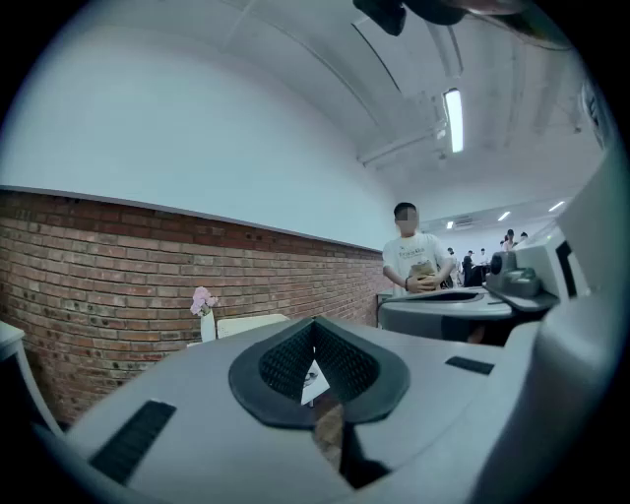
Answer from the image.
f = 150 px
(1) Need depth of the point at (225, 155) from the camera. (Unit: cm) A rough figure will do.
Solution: 68cm
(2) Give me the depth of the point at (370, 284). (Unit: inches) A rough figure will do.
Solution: 78in
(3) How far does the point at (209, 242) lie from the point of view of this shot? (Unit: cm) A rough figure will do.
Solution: 74cm
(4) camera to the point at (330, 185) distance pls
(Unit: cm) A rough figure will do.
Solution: 135cm
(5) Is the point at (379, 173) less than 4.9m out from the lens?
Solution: yes
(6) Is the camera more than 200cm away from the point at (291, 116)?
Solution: no
